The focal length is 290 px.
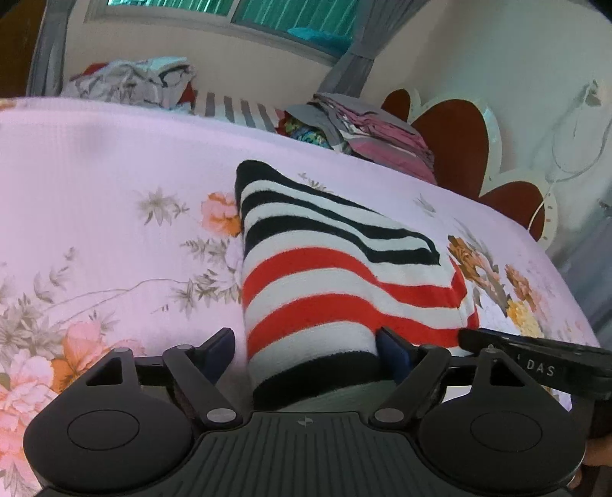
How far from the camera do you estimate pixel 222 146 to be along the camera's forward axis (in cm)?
30.1

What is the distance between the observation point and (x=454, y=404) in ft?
0.20

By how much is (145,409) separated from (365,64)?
1897 millimetres

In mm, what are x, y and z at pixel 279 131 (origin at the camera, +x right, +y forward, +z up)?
(-115, 1209, 614)

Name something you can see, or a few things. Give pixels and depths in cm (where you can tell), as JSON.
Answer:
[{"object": "folded striped garment", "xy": [337, 291]}, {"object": "bed", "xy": [115, 199], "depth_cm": 18.4}]

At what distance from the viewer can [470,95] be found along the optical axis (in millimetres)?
1096

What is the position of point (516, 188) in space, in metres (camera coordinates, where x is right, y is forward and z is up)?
(0.855, 0.910, 0.318)

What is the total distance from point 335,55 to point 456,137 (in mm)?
897

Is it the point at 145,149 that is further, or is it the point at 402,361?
the point at 145,149

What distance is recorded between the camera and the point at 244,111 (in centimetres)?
126.4

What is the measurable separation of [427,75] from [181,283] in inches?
75.32

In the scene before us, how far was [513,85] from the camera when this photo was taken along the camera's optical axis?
897 mm

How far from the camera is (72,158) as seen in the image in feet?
0.61

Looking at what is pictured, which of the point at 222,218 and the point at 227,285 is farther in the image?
the point at 222,218

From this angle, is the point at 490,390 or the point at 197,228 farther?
the point at 197,228

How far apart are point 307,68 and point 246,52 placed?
375mm

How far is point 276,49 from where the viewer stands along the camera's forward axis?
4.191ft

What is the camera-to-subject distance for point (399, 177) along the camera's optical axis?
18.67 inches
